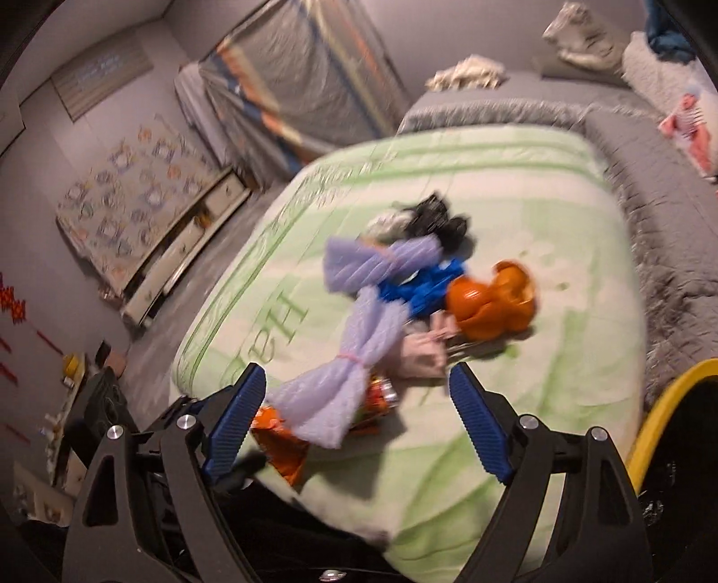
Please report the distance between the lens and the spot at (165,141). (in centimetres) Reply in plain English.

The spot at (165,141) lies at roughly 205.2 centimetres from the camera.

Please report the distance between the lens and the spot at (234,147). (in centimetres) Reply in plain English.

The spot at (234,147) lies at roughly 238.3 centimetres from the camera.

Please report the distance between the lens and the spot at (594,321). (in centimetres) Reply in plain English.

The spot at (594,321) lies at roughly 19.5 centimetres from the camera.

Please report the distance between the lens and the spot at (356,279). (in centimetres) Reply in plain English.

The spot at (356,279) lies at roughly 28.7 centimetres from the camera.

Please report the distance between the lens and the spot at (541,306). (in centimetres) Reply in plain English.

The spot at (541,306) lies at roughly 23.6 centimetres from the camera.

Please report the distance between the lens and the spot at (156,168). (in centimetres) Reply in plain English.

The spot at (156,168) lies at roughly 204.3 centimetres from the camera.

